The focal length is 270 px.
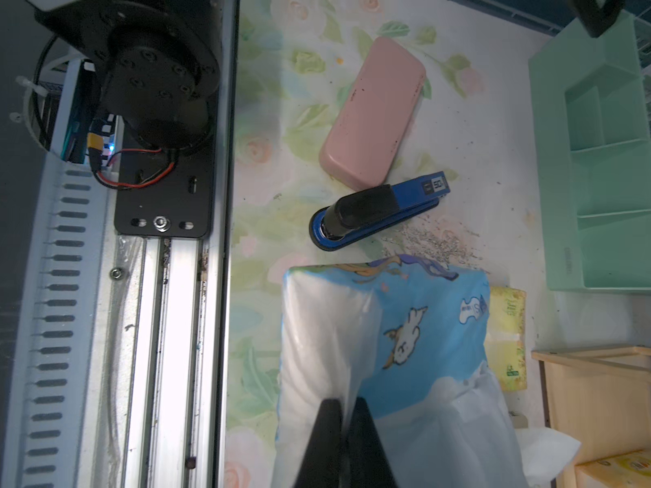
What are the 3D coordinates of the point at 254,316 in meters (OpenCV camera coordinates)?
(-0.065, 0.063, 0.255)

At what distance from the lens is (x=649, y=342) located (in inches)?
15.12

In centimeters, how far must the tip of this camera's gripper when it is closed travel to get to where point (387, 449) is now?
3.3

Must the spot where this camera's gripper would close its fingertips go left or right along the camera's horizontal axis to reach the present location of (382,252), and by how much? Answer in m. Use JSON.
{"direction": "right", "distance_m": 0.058}

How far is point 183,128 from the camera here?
0.723 feet

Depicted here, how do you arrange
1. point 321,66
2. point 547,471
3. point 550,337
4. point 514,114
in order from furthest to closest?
point 514,114 → point 550,337 → point 321,66 → point 547,471

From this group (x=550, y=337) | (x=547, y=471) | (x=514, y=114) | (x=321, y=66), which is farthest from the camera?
(x=514, y=114)

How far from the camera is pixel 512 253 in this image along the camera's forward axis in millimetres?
346

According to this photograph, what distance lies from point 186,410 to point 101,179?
19.2cm

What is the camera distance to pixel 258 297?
258mm

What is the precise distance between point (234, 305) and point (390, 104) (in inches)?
9.75

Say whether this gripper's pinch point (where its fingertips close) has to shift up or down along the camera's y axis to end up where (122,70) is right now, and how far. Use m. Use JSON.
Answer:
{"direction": "up", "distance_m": 0.138}

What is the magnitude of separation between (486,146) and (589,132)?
15.1 cm

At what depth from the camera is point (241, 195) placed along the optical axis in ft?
0.879

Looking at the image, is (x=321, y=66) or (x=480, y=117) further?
(x=480, y=117)

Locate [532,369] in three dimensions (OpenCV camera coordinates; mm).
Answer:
(256, 145, 324)

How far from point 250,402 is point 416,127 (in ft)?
1.094

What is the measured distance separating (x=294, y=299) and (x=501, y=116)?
0.428 meters

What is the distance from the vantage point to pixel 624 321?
37.6 centimetres

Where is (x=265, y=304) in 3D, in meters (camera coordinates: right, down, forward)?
(-0.056, 0.053, 0.258)

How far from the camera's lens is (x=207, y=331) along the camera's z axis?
244 millimetres

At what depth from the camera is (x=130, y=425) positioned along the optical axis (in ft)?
0.718

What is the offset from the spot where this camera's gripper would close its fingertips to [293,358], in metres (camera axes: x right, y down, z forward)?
(-0.015, -0.017, 0.000)

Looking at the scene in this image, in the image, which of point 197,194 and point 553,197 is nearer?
point 197,194

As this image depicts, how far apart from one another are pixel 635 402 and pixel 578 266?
185mm

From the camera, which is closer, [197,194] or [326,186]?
[197,194]

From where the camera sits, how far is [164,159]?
246 mm
